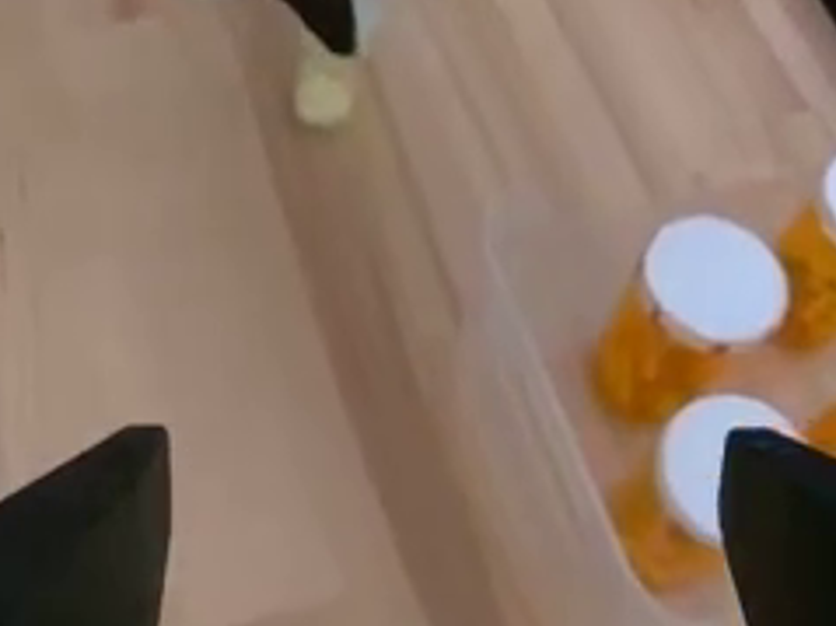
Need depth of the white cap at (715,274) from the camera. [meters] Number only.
0.345
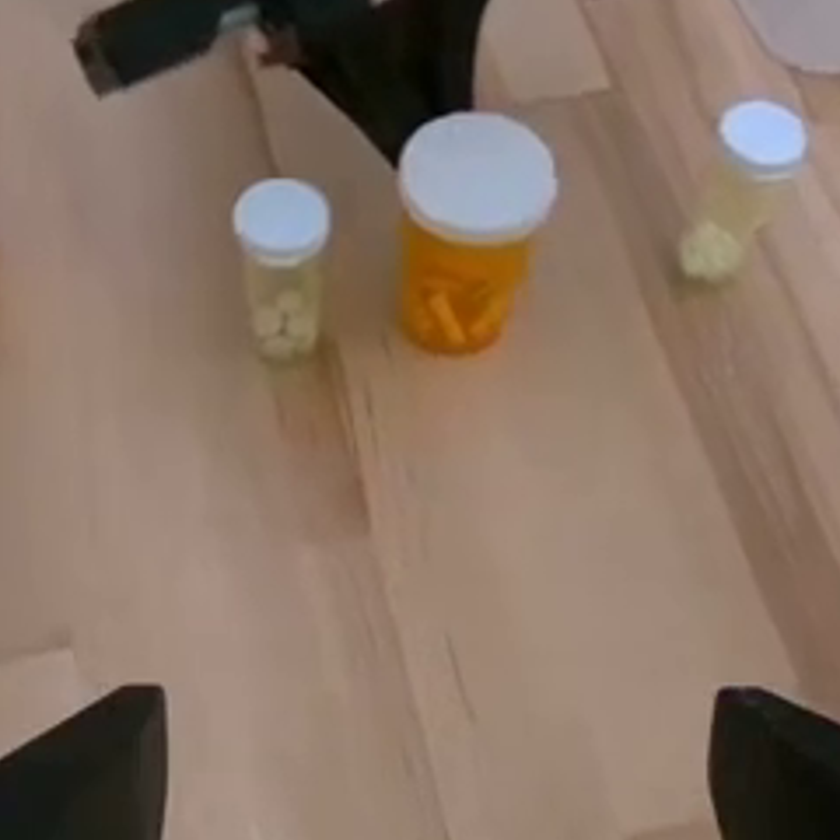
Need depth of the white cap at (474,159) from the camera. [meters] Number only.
0.329
